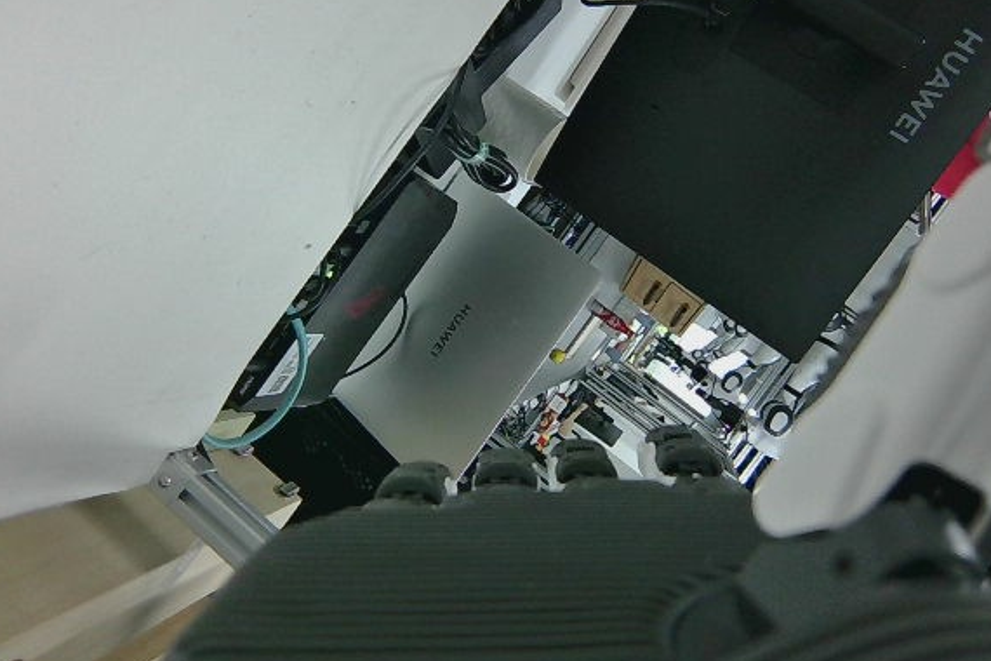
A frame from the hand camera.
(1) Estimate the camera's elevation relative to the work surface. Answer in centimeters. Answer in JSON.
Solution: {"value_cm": 24.3}
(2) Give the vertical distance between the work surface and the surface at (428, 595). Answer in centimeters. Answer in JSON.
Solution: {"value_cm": 23.7}
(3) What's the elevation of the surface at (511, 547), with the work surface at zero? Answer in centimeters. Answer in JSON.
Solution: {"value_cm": 24.1}
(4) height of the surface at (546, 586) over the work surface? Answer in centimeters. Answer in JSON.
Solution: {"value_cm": 24.7}
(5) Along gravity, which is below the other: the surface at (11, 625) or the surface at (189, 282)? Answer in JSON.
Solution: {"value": "surface at (189, 282)"}
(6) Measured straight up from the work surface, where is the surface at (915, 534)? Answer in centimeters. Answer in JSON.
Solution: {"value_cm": 27.0}
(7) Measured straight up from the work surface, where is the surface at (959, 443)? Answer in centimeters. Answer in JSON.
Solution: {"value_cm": 27.0}
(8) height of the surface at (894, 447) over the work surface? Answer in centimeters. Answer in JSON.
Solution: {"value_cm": 26.5}
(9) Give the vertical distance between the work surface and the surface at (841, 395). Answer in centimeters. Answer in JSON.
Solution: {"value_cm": 25.9}
